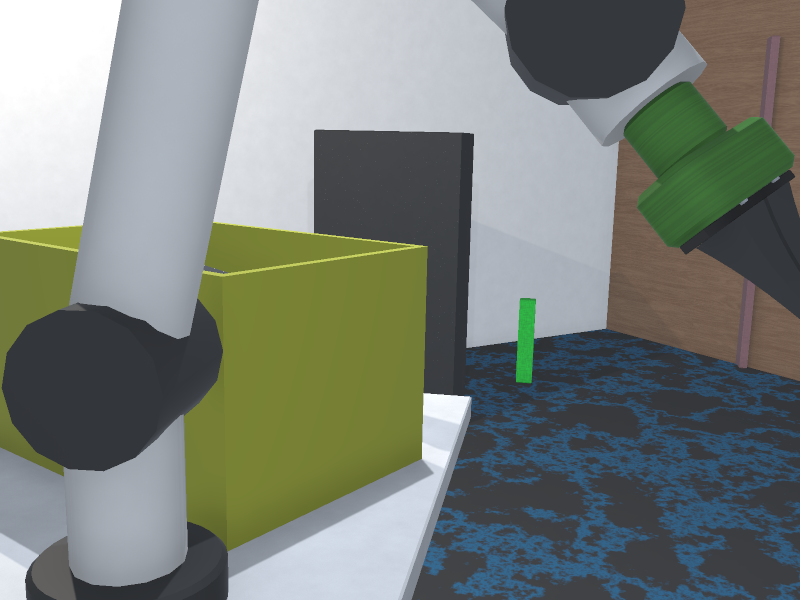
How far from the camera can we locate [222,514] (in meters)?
0.668

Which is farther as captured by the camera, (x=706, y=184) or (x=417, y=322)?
(x=417, y=322)

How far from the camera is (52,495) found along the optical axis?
0.767m

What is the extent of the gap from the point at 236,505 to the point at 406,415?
0.223m

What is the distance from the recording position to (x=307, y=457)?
732 mm

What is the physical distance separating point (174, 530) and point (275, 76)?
304.7 centimetres

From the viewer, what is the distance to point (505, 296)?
167.03 inches

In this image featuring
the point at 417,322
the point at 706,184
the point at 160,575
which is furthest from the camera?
the point at 417,322

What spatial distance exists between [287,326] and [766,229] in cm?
36.8

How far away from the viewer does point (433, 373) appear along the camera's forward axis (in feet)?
9.745

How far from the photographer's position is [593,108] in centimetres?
51.6

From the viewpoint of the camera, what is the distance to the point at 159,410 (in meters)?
0.504

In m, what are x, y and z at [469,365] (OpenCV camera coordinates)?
(0.315, 0.297, 3.846)

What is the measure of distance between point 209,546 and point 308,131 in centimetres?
305.7

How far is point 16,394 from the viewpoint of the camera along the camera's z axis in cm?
51.4

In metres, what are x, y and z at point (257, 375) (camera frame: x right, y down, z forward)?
(-0.113, 0.060, 0.671)

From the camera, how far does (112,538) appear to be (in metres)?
0.543

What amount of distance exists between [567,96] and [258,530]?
42.4 centimetres

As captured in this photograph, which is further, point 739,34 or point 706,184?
point 739,34

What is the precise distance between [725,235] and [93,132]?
2943 mm

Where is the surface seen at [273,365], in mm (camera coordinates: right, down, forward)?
(-102, 53, 684)

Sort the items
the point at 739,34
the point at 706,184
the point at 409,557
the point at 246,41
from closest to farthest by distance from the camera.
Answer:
the point at 706,184
the point at 246,41
the point at 409,557
the point at 739,34
